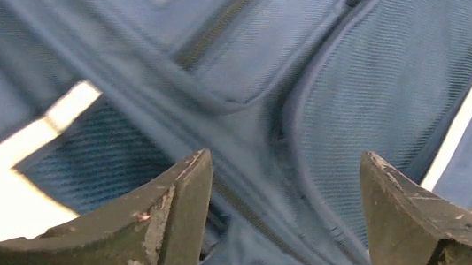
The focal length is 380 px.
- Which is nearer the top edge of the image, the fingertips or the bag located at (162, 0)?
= the bag located at (162, 0)
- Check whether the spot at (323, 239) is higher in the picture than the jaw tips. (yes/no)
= no
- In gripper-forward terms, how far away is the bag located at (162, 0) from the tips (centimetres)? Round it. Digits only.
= 7
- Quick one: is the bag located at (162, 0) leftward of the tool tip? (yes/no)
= yes
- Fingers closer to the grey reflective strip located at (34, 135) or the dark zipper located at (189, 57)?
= dark zipper
